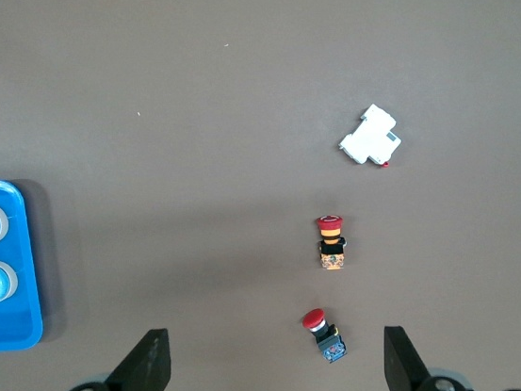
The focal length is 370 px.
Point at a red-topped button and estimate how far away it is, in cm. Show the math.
Pixel: (314, 317)
Edge pixels: (304, 326), (322, 310)
Span in the image = √((322 − 304)² + (326 − 310)²) = 24 px
Real span ≈ 3.7 cm
Depth = focal length × real span / span in the image = 370 × 3.7 / 24 = 57.0 cm
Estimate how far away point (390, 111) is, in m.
0.545
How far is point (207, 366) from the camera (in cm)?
59.6
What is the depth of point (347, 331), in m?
0.587
